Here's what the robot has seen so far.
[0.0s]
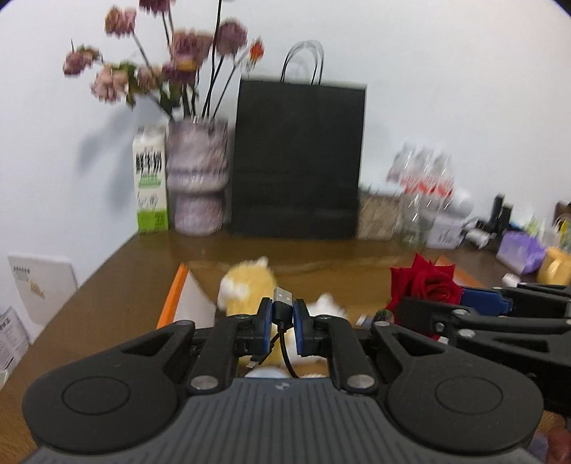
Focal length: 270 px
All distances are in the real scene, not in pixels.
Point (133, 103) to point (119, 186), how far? 288mm
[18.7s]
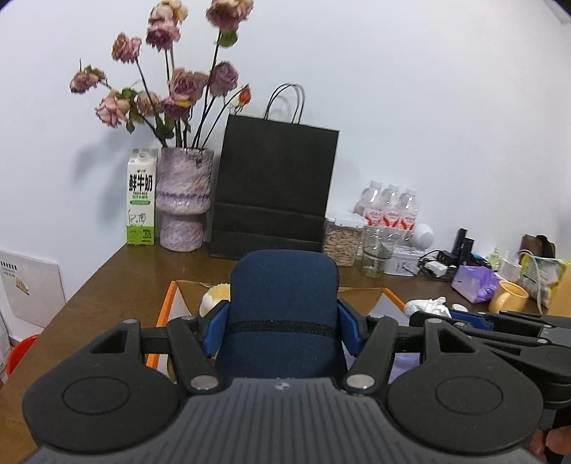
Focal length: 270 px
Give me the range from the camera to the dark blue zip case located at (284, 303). 130mm
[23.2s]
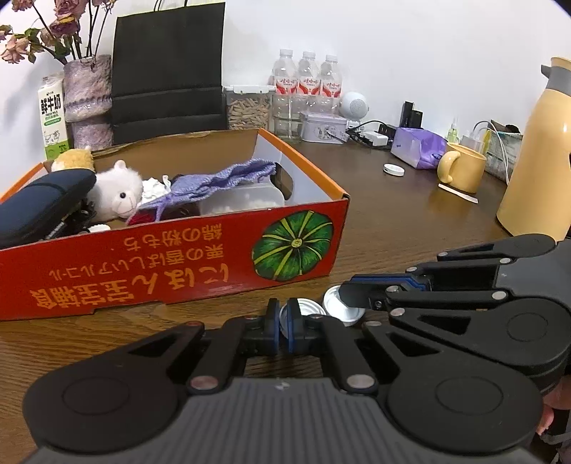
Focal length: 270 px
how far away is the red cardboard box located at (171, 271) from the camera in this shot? 159mm
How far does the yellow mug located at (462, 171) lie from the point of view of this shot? 421mm
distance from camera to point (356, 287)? 169mm
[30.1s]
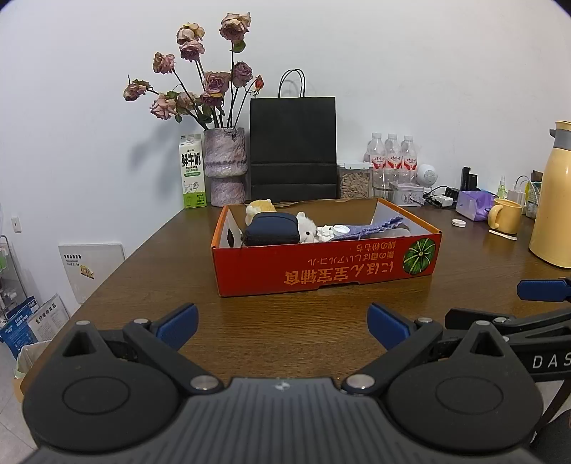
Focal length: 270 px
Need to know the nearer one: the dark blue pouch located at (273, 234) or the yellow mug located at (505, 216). The dark blue pouch
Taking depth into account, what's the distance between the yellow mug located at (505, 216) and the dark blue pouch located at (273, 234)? 641mm
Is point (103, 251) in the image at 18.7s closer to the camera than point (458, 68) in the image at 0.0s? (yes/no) No
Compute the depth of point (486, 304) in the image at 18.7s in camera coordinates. 541mm
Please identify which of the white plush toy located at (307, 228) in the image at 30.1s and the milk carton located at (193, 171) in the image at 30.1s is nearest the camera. The white plush toy
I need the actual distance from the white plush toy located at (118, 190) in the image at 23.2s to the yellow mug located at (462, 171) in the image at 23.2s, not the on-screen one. 561mm
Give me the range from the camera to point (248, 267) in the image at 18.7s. 147mm
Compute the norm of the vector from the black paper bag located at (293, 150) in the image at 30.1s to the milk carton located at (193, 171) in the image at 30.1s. 315mm
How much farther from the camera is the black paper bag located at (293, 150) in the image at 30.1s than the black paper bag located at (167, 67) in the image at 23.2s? 309mm
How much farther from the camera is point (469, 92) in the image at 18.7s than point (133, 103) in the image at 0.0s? 259mm
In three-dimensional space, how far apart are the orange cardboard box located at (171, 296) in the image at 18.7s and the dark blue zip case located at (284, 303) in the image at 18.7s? 224mm
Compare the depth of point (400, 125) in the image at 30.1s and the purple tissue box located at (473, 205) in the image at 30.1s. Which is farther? Point (400, 125) in the image at 30.1s
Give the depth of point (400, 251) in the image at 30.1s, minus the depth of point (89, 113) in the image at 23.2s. -78mm
